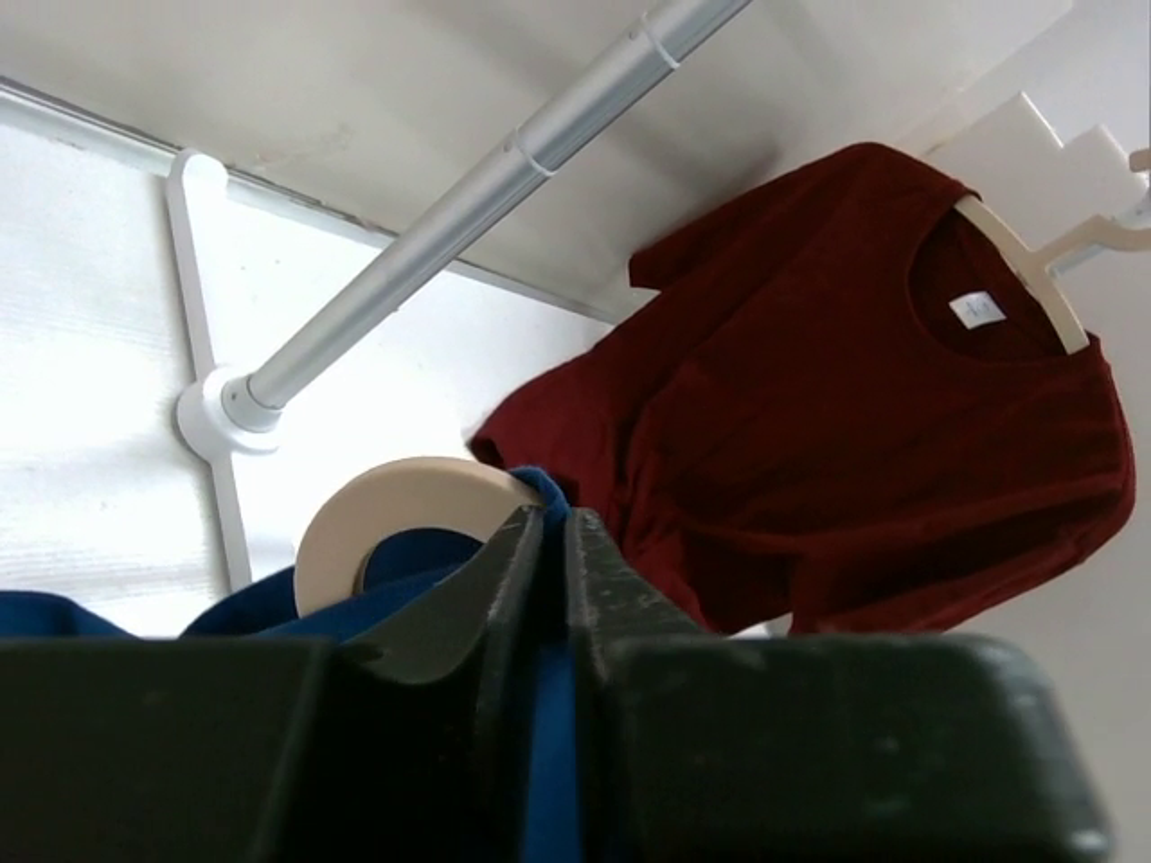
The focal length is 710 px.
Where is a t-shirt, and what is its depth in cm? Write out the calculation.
Location: (820, 441)
Edge pixels: (642, 250), (1020, 592)
Size in pixels = √((1020 - 642)² + (592 - 250)²) = 510 px
Physical size ≈ 49.5 cm
Depth = focal length × physical size / size in pixels = 710 × 49.5 / 510 = 68.9 cm
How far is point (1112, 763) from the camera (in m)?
0.65
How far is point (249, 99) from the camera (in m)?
0.48
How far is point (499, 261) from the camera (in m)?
0.72
